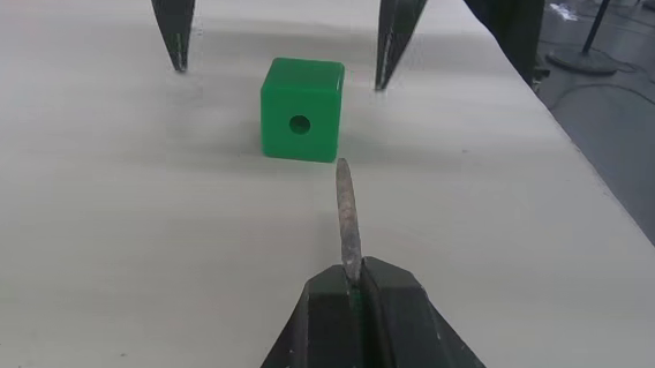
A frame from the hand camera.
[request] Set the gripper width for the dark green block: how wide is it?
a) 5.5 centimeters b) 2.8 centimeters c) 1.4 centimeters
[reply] b) 2.8 centimeters
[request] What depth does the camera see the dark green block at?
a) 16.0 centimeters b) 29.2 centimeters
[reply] a) 16.0 centimeters
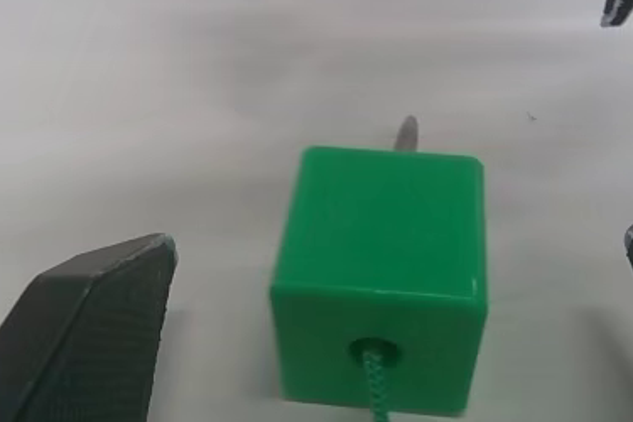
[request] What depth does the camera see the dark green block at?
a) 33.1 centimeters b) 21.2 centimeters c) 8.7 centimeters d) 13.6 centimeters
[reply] c) 8.7 centimeters
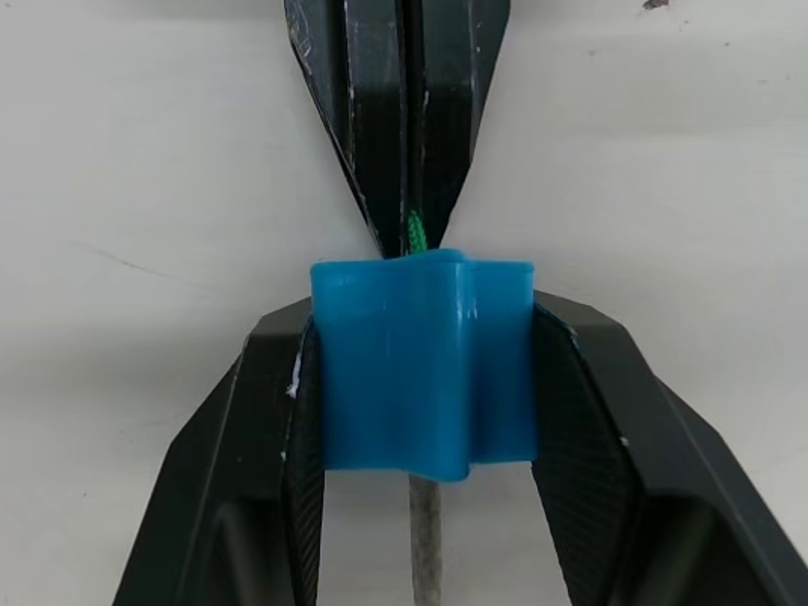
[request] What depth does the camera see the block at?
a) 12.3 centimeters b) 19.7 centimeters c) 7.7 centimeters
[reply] c) 7.7 centimeters
